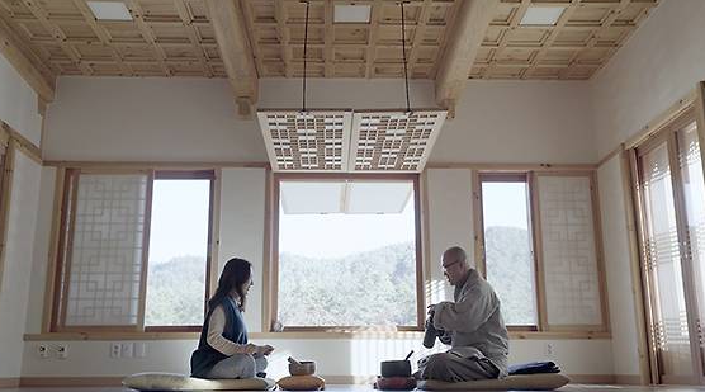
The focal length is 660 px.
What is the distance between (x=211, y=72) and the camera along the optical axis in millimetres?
6714

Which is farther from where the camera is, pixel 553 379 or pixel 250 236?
pixel 250 236

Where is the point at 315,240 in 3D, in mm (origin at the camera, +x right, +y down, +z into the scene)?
(-377, 448, 6696)

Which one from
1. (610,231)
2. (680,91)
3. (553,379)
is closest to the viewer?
(553,379)

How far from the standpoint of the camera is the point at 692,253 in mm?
5069

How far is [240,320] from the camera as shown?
473cm

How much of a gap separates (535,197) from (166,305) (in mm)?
3745

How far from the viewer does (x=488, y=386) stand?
164 inches

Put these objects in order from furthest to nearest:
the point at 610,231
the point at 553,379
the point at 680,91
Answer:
the point at 610,231
the point at 680,91
the point at 553,379

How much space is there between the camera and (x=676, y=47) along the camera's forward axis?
5202 mm

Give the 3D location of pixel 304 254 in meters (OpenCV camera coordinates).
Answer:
(-0.47, 0.58, 6.61)

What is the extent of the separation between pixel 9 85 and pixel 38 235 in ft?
4.70

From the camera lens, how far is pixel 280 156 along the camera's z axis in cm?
606

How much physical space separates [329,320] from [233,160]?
1829 millimetres

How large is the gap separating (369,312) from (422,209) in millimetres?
1138

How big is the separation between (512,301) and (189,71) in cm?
393

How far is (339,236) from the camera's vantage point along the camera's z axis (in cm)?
678

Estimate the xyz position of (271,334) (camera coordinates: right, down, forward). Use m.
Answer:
(-0.75, 1.28, 6.15)

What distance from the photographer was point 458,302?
4446mm

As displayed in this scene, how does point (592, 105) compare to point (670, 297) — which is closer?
point (670, 297)

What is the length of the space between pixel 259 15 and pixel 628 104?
341cm

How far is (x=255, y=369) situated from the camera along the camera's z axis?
4670 millimetres

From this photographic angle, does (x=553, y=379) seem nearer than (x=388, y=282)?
Yes
